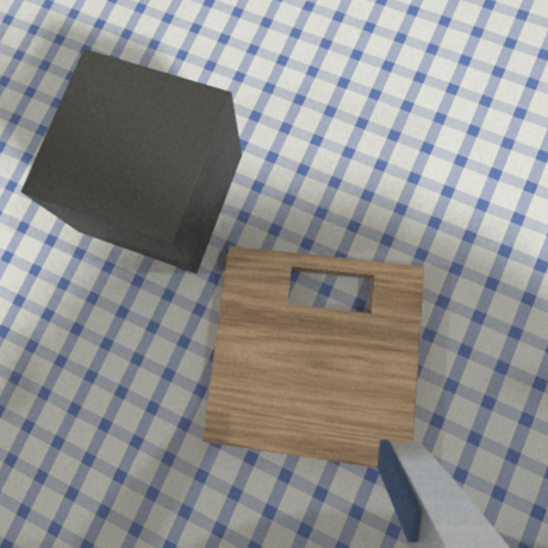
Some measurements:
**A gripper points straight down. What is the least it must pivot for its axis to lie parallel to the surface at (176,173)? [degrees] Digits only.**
90

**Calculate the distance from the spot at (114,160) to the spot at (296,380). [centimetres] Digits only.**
9.6

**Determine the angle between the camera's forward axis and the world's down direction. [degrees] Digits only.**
10

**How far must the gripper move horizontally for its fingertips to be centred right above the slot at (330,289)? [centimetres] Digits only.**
6.0

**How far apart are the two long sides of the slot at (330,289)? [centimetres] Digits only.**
1.4

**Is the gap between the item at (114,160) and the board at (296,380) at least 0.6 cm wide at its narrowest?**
Yes

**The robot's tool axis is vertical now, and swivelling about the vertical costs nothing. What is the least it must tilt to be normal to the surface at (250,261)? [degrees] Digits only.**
0

